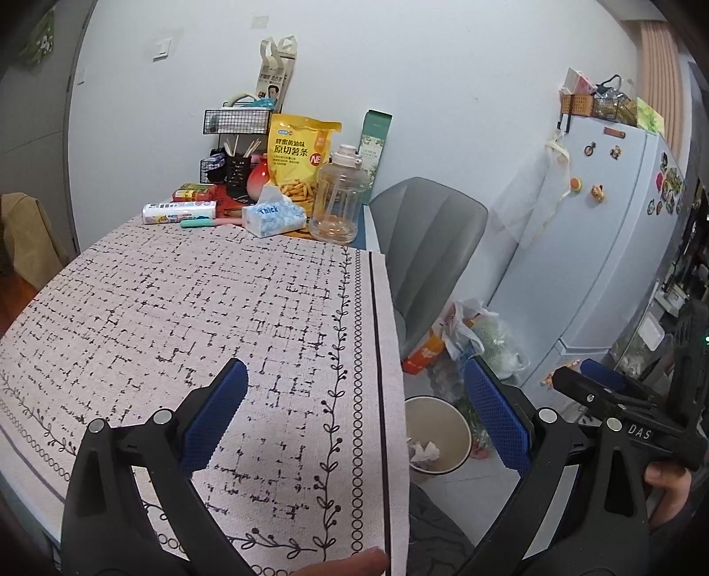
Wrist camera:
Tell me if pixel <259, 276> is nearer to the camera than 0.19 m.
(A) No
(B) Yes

A

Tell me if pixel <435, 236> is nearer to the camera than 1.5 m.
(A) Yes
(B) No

A

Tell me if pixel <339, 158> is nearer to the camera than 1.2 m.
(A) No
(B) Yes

B

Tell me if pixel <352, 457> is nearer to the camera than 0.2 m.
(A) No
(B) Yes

A

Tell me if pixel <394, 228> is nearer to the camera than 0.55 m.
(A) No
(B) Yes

A

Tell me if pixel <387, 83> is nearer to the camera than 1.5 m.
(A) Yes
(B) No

A

